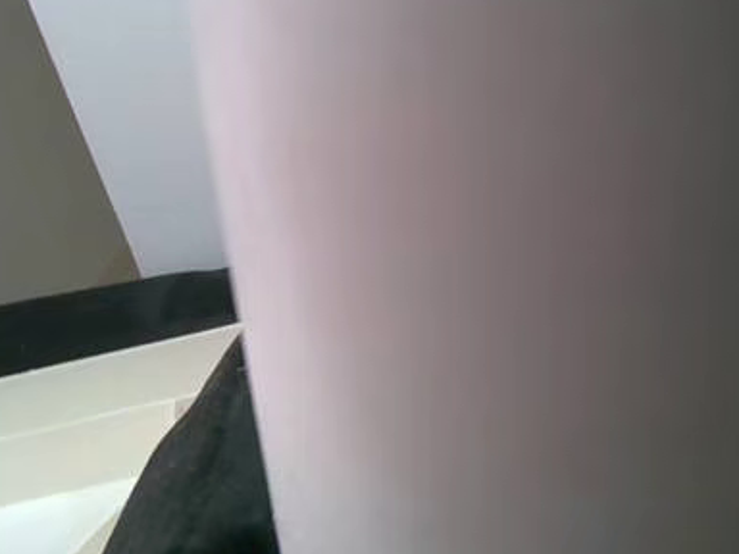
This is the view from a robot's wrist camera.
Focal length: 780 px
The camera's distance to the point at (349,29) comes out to 1.8 in.
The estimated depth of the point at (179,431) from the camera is 3.0 in.
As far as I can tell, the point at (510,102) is 1.7 in from the camera.
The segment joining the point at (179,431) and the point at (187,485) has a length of 0.3 in.
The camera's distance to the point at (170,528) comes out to 2.6 in.
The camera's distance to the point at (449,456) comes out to 2.2 in.
